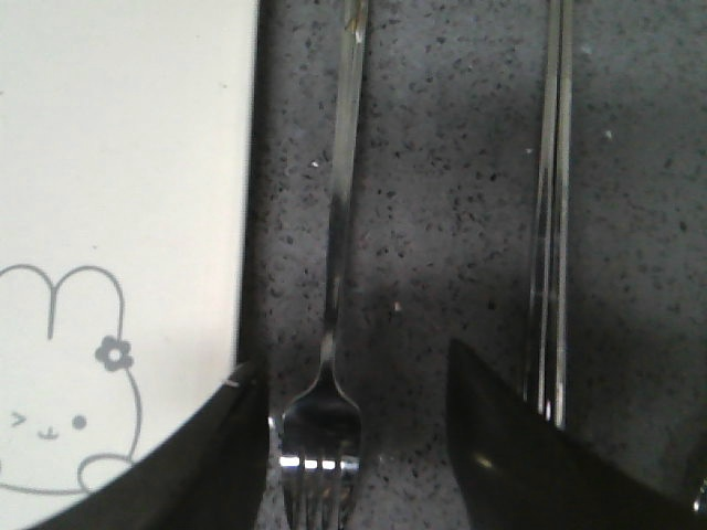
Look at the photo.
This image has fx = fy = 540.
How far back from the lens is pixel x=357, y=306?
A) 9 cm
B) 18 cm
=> B)
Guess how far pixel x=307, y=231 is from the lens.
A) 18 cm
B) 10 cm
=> A)
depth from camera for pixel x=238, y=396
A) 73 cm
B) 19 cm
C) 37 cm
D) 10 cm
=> D)
